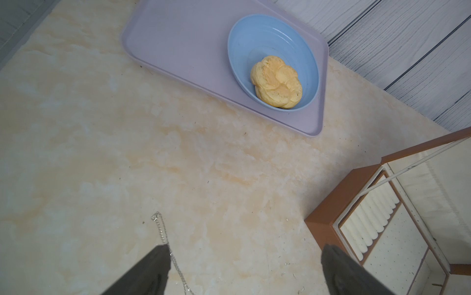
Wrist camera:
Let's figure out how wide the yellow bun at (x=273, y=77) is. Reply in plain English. 10 centimeters wide.
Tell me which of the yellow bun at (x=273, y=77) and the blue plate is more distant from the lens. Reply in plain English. The blue plate, I'd say.
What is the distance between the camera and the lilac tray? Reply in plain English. Estimated at 28 centimeters.
